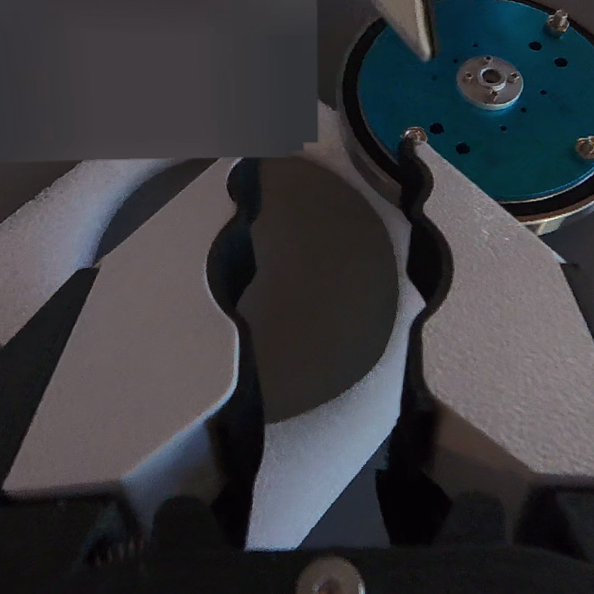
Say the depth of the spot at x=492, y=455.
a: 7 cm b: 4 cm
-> a: 7 cm
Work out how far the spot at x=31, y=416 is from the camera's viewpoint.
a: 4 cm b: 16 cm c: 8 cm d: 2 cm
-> c: 8 cm
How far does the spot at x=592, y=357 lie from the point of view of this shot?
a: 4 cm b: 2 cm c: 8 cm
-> c: 8 cm
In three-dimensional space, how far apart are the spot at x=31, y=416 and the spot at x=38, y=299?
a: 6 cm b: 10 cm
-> b: 10 cm
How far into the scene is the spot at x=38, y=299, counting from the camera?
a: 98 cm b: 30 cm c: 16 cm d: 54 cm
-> c: 16 cm
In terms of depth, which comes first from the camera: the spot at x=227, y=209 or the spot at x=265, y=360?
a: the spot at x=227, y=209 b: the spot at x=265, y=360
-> a: the spot at x=227, y=209
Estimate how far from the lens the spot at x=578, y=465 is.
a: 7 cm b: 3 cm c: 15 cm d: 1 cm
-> a: 7 cm
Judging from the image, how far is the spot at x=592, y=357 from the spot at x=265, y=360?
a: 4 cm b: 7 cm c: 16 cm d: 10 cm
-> d: 10 cm
